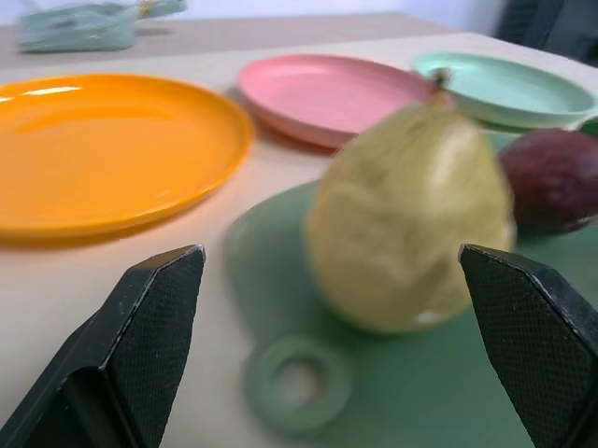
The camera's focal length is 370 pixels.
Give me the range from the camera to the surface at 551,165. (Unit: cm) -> 18.3 centimeters
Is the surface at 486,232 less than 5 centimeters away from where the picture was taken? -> No
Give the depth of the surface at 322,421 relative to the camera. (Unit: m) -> 0.123 meters
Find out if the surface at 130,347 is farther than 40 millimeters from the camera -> Yes
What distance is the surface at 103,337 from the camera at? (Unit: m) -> 0.060 meters
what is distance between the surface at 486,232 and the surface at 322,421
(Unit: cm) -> 8.3 centimeters
